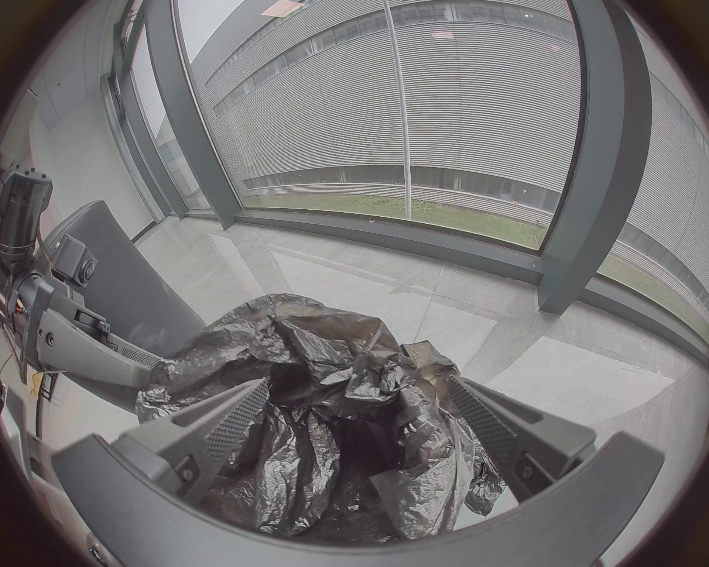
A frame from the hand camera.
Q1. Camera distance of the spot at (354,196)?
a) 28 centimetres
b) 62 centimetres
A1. b)

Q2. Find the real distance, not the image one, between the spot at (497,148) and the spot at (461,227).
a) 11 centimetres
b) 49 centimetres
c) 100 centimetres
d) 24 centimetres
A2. d)

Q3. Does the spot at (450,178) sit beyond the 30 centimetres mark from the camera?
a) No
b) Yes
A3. b)

